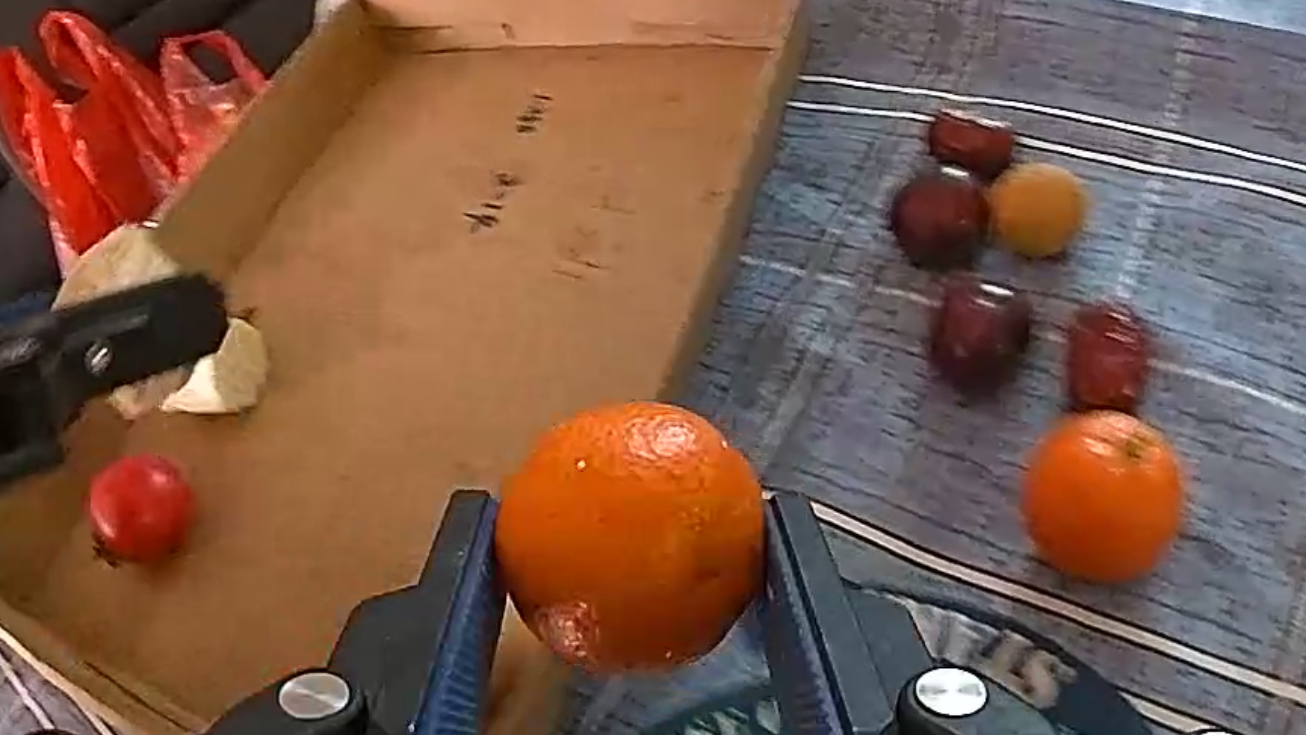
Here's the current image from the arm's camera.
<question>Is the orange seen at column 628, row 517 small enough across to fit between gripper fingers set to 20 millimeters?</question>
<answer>No.</answer>
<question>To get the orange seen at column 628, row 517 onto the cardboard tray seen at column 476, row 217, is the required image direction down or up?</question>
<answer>Up.</answer>
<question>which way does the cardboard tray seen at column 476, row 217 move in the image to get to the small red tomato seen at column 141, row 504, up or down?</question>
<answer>Down.</answer>
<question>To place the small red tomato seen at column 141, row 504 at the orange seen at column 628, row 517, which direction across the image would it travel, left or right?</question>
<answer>Right.</answer>
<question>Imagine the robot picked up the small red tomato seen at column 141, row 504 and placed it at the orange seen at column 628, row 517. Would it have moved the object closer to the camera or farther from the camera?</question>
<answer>Closer.</answer>
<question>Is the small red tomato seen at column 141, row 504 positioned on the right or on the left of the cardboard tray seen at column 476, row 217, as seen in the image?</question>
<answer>Left.</answer>
